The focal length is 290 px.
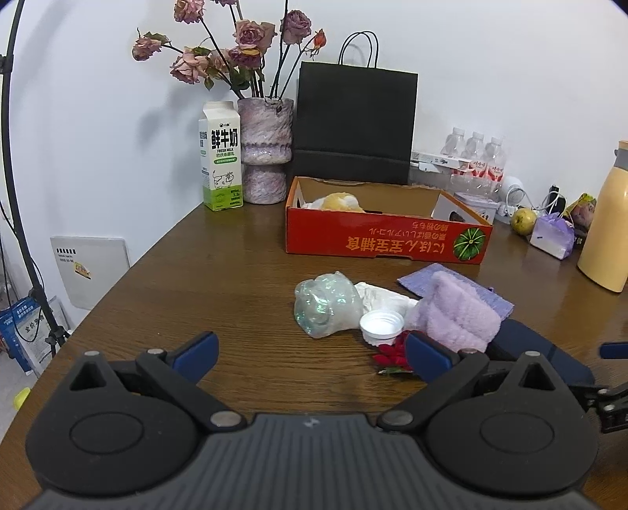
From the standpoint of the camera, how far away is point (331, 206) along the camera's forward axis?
1.356ft

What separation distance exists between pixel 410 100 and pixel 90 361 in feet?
2.137

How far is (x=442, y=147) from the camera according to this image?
0.679 meters

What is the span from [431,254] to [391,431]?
411 mm

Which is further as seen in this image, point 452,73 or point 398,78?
point 452,73

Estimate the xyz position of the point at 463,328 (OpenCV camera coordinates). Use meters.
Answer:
(0.122, 0.054, 0.210)

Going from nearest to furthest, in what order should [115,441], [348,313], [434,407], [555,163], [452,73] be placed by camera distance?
[115,441] < [434,407] < [348,313] < [452,73] < [555,163]

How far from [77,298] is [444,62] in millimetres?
1539

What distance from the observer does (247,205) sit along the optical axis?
64.2 cm

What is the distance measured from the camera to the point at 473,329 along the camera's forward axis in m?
0.212

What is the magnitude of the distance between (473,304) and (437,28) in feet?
2.407

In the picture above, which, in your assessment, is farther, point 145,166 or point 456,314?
point 145,166

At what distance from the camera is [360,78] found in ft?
1.714

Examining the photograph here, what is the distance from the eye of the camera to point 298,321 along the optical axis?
287 millimetres

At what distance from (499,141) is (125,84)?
1.060 m

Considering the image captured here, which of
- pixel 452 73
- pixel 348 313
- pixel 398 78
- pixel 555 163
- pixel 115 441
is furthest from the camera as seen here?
pixel 555 163

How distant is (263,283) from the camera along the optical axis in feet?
1.181

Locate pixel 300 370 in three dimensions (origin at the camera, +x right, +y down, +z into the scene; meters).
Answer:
(-0.010, 0.093, 0.239)

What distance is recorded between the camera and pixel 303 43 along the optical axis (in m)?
0.568

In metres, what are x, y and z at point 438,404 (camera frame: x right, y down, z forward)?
(0.032, 0.037, 0.064)

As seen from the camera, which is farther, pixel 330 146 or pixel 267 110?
pixel 330 146

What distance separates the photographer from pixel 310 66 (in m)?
0.518

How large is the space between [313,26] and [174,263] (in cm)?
63.5
